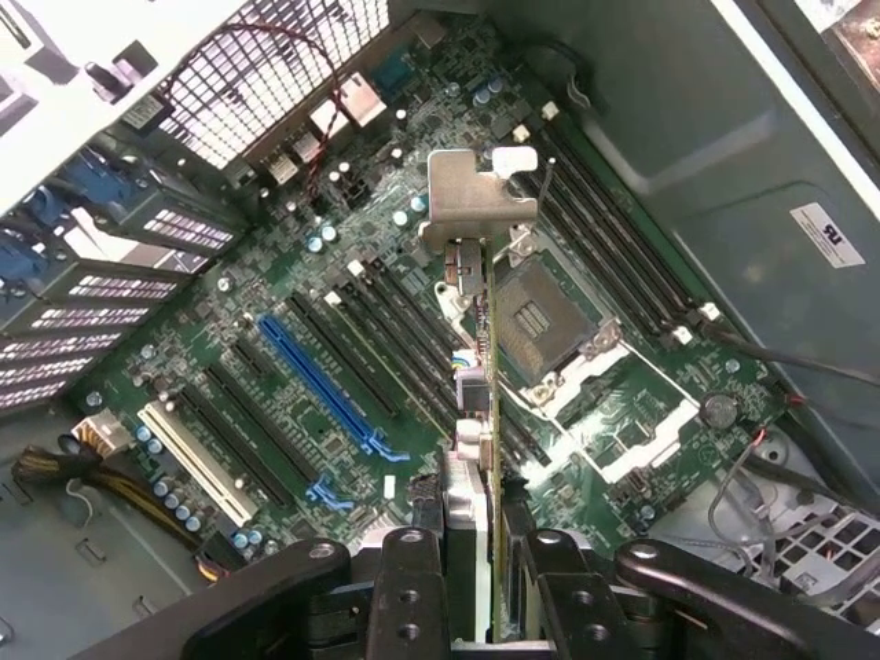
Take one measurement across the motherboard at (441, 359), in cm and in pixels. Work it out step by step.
Real size: about 30.3 cm
Opposite edges: (234, 542), (629, 194)
Apparent size = sqrt((629 - 234)^2 + (542 - 194)^2) = 526 px
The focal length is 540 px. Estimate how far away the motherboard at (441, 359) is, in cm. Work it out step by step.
Distance = focal length * real size / apparent size = 540 * 30.3 / 526 = 31.1 cm
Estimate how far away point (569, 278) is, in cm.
31.2
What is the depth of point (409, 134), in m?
0.306
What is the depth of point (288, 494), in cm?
31.2
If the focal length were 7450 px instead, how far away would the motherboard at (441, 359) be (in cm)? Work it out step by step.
Distance = focal length * real size / apparent size = 7450 * 30.3 / 526 = 429.2 cm
